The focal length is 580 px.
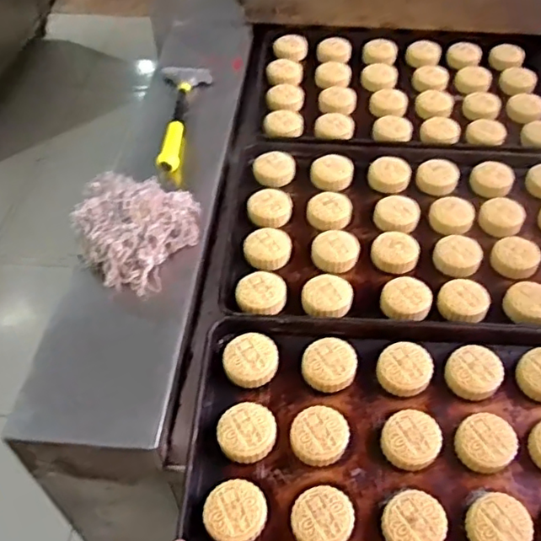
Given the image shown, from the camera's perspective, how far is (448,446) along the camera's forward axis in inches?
26.45

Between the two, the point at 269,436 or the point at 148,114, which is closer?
the point at 269,436

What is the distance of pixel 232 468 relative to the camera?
66.7 cm

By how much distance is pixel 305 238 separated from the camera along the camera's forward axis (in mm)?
904

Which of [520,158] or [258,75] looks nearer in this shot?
[520,158]

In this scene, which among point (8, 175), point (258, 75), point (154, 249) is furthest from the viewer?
point (8, 175)

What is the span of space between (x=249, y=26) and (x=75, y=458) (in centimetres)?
98.6

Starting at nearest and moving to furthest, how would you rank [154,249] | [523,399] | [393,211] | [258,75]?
[523,399]
[154,249]
[393,211]
[258,75]

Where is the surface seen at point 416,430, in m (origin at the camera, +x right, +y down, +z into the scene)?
(0.174, 0.190, 0.661)

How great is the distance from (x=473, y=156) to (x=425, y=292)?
341mm

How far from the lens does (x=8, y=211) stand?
7.463ft

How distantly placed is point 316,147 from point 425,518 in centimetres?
67.2

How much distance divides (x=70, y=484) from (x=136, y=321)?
0.22 metres

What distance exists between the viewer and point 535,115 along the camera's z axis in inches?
44.63

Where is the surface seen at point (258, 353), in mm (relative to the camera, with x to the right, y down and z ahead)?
(-14, 108, 733)

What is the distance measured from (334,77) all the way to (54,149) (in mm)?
1551

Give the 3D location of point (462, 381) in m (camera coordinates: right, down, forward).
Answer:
(0.242, 0.141, 0.704)

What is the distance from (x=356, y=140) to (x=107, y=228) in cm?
48.9

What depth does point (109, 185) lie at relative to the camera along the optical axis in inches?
34.18

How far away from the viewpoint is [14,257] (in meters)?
2.18

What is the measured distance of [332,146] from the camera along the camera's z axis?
3.465ft

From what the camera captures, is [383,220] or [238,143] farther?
[238,143]

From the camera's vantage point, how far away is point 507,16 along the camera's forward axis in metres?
1.24
